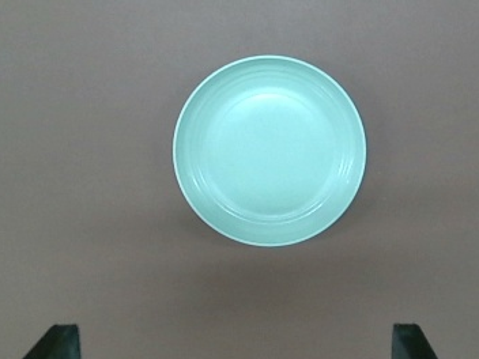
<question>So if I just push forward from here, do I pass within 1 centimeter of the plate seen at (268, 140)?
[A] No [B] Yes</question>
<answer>A</answer>
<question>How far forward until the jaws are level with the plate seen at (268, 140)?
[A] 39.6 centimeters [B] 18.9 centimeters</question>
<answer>A</answer>
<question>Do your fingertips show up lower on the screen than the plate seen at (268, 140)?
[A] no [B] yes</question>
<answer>B</answer>
